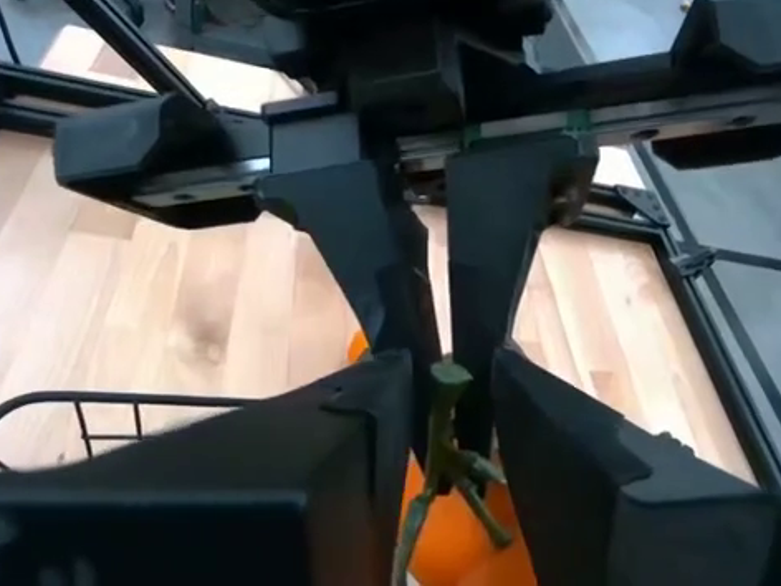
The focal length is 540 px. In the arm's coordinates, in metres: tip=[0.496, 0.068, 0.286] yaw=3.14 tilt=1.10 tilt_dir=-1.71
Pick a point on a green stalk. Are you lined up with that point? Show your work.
Green stalk: pixel (447, 396)
Spot straight below the gripper: (425, 417)
Error right in the image: about 0.005 m
Error up in the image: about 0.004 m
Image right, in the arm's axes = (cos(yaw), sin(yaw)) = (cos(3.14), sin(3.14)) = (-1.000, 0.002)
Image up, in the arm's axes = (-sin(yaw), cos(yaw)) = (-0.002, -1.000)
Move = error right * image right + error up * image up = 0.005 * (-1.000, 0.002) + 0.004 * (-0.002, -1.000) = (-0.005, -0.004) m
New position = tip + move = (0.496, 0.068) + (-0.005, -0.004) = (0.491, 0.064) m
Distance to move = sqrt((-0.005)^2 + (-0.004)^2) = 0.006 m
Lined up (within 0.02 m)? 0.006 < 0.02, so yes
